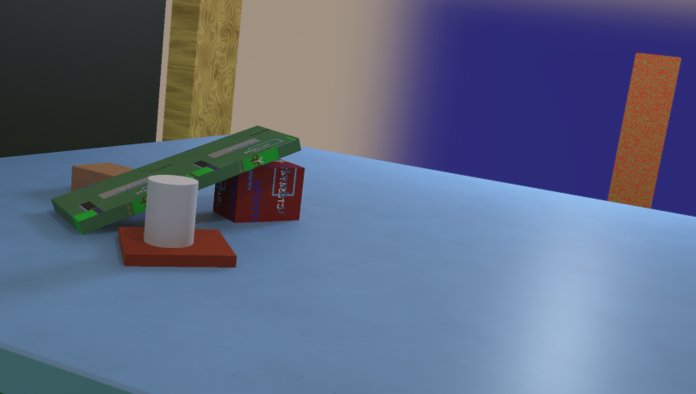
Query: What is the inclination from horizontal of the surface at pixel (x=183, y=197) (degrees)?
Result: roughly 90 degrees
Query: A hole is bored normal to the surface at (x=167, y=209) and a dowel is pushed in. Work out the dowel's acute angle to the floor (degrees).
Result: roughly 0 degrees
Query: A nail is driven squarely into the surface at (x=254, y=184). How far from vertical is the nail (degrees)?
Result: roughly 90 degrees
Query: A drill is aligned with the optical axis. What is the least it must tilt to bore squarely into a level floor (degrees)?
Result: roughly 79 degrees
